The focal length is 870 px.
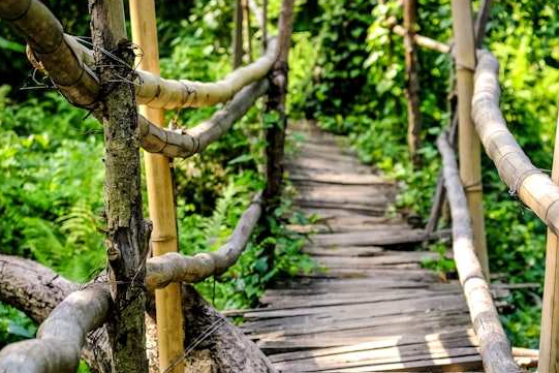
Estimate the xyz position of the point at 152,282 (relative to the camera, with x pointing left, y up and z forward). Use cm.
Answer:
(36, -28, 249)

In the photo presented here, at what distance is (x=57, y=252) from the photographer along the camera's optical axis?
4.72 m

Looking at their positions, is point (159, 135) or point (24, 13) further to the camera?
point (159, 135)

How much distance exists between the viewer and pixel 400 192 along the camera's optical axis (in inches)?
229

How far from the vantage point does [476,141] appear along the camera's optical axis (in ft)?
12.8

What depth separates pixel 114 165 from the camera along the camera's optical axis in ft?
6.95

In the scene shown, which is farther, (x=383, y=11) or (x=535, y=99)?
(x=535, y=99)

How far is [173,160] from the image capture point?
117 inches

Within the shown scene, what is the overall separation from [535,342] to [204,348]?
1.87 meters

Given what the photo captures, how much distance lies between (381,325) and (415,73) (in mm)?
2549

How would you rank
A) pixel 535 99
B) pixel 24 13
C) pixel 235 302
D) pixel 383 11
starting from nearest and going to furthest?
pixel 24 13 → pixel 235 302 → pixel 383 11 → pixel 535 99

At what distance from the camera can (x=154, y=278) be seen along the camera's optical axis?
2.50 m

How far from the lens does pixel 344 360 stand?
3328 mm

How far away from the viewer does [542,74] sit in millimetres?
8044

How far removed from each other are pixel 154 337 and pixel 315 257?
1.68 metres

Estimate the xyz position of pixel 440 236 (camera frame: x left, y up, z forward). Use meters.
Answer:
(-0.92, -0.28, 4.88)

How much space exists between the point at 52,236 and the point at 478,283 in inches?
100

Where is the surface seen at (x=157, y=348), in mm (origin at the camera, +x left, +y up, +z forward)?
(436, -582, 3109)

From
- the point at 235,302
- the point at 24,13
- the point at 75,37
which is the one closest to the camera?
the point at 24,13

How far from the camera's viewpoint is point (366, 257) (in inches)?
189

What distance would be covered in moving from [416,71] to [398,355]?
2904 millimetres

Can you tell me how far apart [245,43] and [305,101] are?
84 centimetres

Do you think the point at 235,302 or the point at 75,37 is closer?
the point at 75,37
